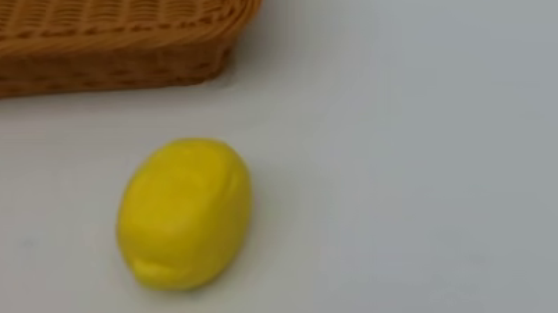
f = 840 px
width (the lemon at column 184, row 214):
6.5 centimeters
the lemon at column 184, row 214 depth (from camera):
40.2 centimeters
